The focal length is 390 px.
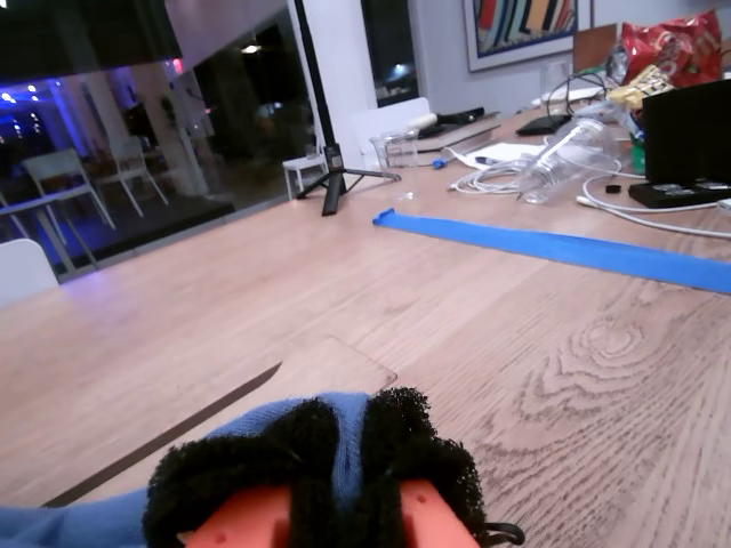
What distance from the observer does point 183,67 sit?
3.374 metres

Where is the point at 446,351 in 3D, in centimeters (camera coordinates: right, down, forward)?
(8.1, 5.7, 28.2)

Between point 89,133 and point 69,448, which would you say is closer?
point 69,448

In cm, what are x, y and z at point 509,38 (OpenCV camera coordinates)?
(184.7, -246.6, 407.1)

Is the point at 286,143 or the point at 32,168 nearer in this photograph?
the point at 32,168

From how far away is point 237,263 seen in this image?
0.561m

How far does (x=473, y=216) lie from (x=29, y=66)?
3490 mm

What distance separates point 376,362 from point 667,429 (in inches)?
6.53

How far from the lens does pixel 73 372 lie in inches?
14.72

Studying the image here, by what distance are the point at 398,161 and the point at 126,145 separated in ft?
10.110

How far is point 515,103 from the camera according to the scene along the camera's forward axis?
4.294 metres

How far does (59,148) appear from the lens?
2.968 meters

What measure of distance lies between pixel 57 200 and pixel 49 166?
0.847 feet

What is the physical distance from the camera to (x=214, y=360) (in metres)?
0.341

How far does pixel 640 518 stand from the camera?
0.155m

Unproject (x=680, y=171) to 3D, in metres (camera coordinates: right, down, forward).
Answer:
(0.390, -0.114, 0.432)

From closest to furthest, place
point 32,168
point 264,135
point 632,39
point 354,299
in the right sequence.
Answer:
point 354,299 < point 632,39 < point 32,168 < point 264,135

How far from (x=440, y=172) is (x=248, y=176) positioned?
11.270 feet

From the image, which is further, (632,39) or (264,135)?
(264,135)

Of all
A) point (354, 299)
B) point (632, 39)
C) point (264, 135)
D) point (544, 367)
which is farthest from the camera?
point (264, 135)

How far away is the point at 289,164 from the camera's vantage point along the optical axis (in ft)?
12.500

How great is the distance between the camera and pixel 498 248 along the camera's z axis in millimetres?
412

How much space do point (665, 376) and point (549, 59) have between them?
4.670m
